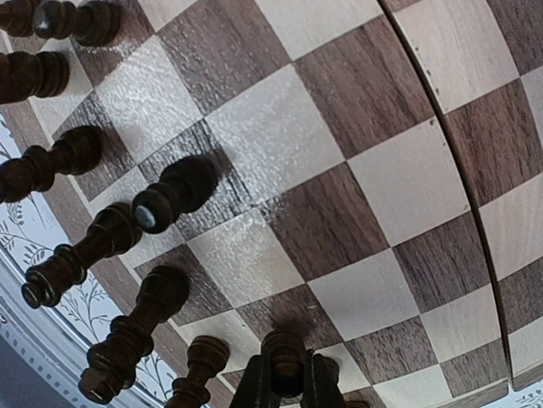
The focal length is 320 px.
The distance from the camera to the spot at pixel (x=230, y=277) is 109 millimeters.
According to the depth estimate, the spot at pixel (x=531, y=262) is 86 millimeters from the camera.
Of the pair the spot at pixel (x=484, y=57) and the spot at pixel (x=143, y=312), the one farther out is the spot at pixel (x=143, y=312).
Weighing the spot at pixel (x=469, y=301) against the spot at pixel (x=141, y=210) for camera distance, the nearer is the spot at pixel (x=141, y=210).
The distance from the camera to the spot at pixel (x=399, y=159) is 84 millimeters.
